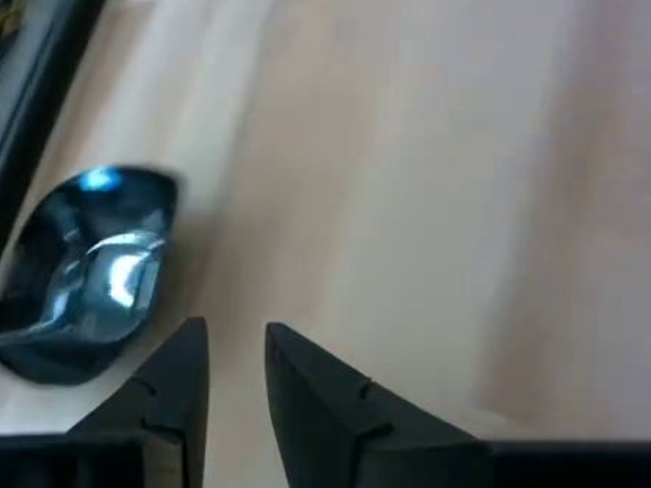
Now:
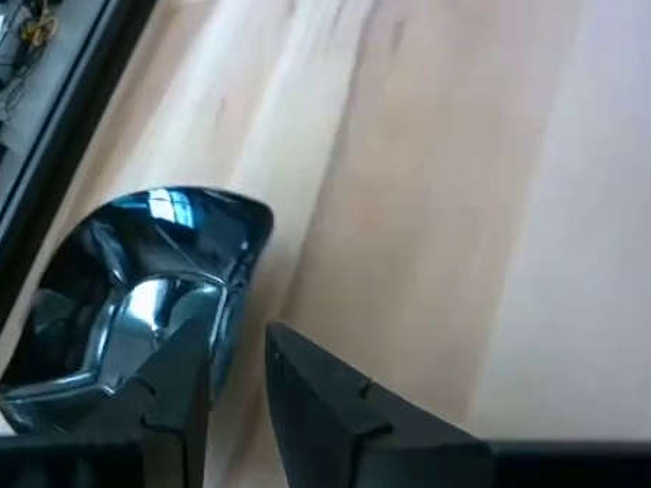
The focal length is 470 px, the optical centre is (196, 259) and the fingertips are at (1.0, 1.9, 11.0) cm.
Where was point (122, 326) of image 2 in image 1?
[78, 285]
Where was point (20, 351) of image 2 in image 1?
out of view
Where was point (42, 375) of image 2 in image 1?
[17, 323]
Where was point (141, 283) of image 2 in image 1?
[93, 247]
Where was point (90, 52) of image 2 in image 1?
[51, 45]
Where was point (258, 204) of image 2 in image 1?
[172, 176]
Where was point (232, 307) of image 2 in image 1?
[159, 263]
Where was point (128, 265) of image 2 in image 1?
[81, 232]
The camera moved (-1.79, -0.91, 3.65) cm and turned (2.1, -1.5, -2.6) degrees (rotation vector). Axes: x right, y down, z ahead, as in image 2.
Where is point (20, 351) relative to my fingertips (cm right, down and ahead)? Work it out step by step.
Same point in image 1: out of view, so can't triangulate
Depth by eye ≈ 15.7 cm
Right of the camera = (x - centre x) × depth / focal length = (20 - 196) × 15.7 / 470 = -5.9 cm
Down from the camera = (y - centre y) × depth / focal length = (351 - 259) × 15.7 / 470 = 3.1 cm
From the fingertips = (right, down, depth) - fingertips = (-5.9, 3.1, 15.7) - (1.0, 1.9, 11.0) = (-6.9, 1.2, 4.7) cm
Between the fingers? no
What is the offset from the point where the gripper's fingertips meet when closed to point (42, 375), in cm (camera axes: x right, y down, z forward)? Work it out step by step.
Same point in image 1: (17, 323)
Lens distortion: small
Corrected for the turn = (17, 323) rotated by (-2.1, 1.5, 2.6) degrees = (27, 332)
Parallax in y = 332 - 375 = -43 px
Pixels from centre = 332 - 259 = 73 px
Depth = (focal length × move down - pixels from centre × move ahead) / parallax = (470 × (-0.91) - 73 × 3.65) / (-43) = (-427.7 - 266.45) / (-43) = -694.15 / (-43) = 16.1 cm
Right of the camera = (x - centre x) × depth / focal length = (42 - 196) × 16.1 / 470 = -5.3 cm
Down from the camera = (y - centre y) × depth / focal length = (375 - 259) × 16.1 / 470 = 4.0 cm
From the fingertips = (right, down, depth) - fingertips = (-5.3, 4.0, 16.1) - (1.0, 1.9, 11.0) = (-6.3, 2.1, 5.1) cm
Between the fingers? no
